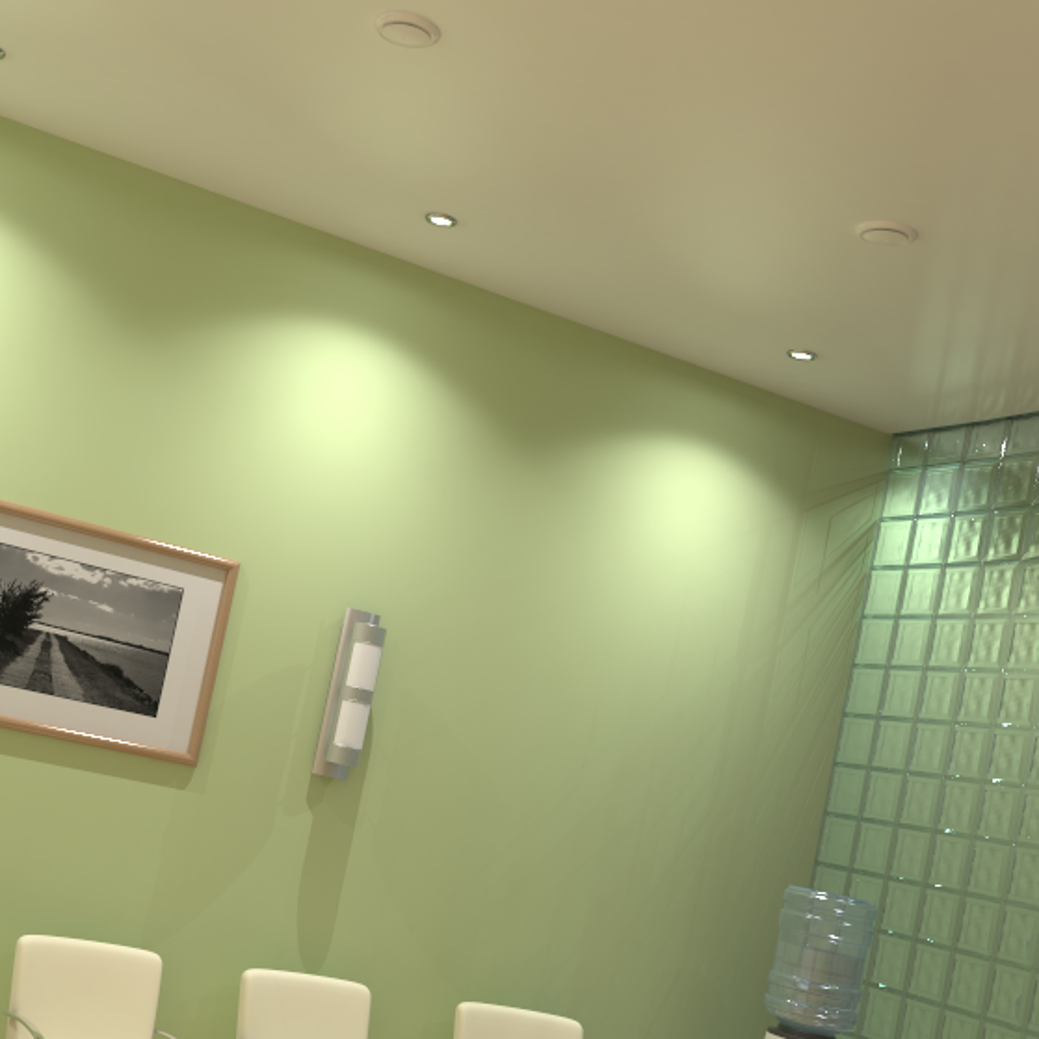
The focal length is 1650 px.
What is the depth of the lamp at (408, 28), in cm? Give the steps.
Edge pixels: (376, 25), (440, 34)
Actual size ≈ 15.6 cm
Size in the image = √((440 - 376)² + (34 - 25)²) = 65 px
Distance = focal length × actual size / size in the image = 1650 × 15.6 / 65 = 396.0 cm
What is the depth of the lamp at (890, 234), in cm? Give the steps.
Edge pixels: (856, 229), (917, 235)
Actual size ≈ 17.1 cm
Size in the image = √((917 - 856)² + (235 - 229)²) = 61 px
Distance = focal length × actual size / size in the image = 1650 × 17.1 / 61 = 462.5 cm
